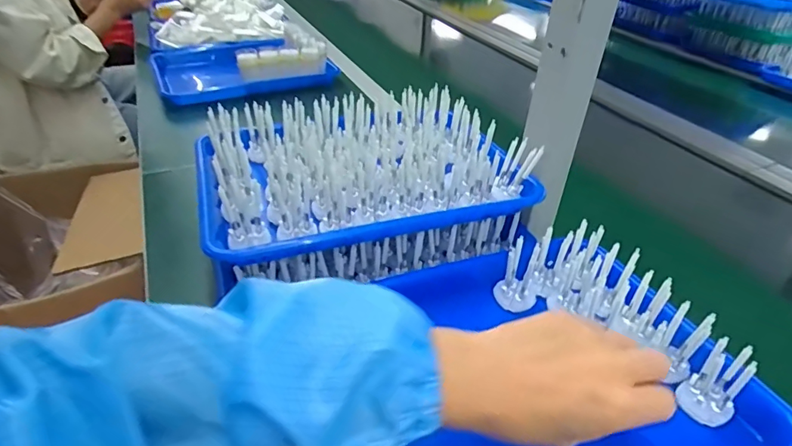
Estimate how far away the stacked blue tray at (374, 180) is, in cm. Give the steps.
Edges: (219, 208), (543, 148)
Physical span ≈ 35.5 cm
Span in the image = √((543 - 219)² + (208 - 148)²) = 330 px
Focal length ≈ 480 px
Depth = focal length × physical span / span in the image = 480 × 35.5 / 330 = 51.6 cm
